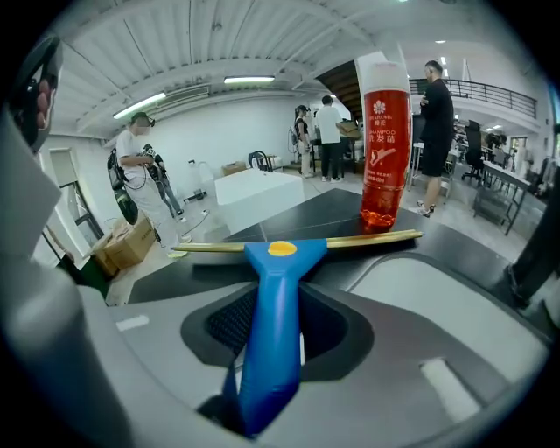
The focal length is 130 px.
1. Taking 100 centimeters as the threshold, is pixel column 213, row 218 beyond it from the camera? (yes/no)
Yes
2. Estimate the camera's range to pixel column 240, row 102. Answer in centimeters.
331.1 centimeters, roughly.
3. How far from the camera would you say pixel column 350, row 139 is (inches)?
97.1 inches from the camera.
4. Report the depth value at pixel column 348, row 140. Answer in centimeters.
I'd say 245.7 centimeters.
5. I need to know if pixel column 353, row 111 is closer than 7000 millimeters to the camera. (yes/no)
Yes
